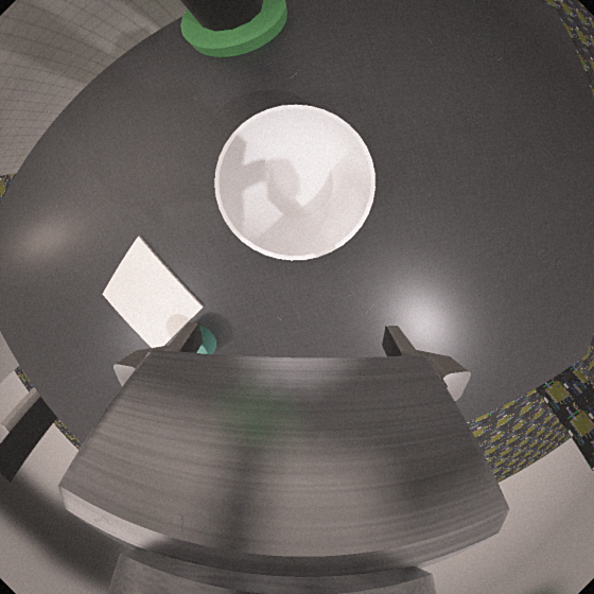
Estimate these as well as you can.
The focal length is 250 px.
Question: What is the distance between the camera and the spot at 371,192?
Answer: 150 mm

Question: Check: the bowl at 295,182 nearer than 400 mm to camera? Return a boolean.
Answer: true

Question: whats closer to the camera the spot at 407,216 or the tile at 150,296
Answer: the spot at 407,216

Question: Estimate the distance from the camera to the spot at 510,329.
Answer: 227 mm

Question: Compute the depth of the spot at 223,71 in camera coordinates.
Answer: 145 mm

